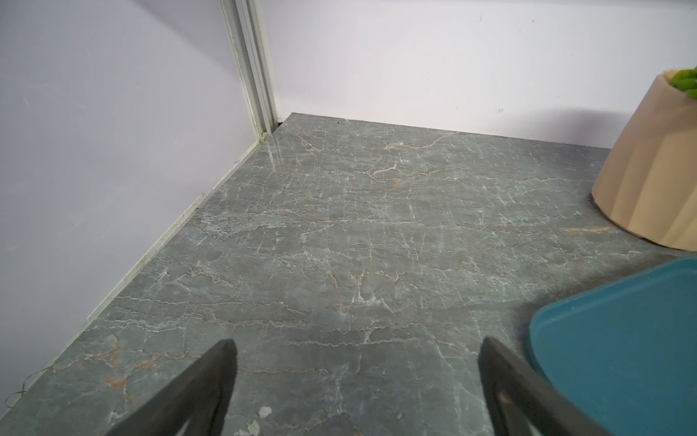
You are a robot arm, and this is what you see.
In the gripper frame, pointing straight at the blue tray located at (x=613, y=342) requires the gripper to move down.
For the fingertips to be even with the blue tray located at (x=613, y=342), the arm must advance 56 mm.
